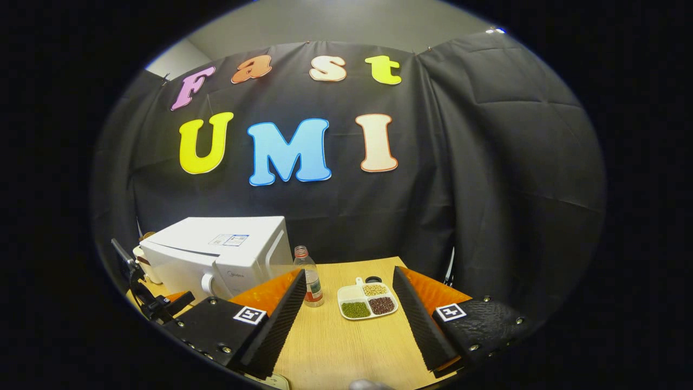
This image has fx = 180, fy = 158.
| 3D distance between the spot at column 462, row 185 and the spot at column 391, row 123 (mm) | 445 |
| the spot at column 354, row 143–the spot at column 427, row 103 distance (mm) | 484 |
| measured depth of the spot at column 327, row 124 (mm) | 676 |
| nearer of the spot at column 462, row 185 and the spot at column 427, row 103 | spot at column 462, row 185 |
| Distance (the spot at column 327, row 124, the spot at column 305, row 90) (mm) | 239 |
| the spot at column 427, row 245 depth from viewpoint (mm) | 721 |
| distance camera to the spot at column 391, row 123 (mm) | 717 |
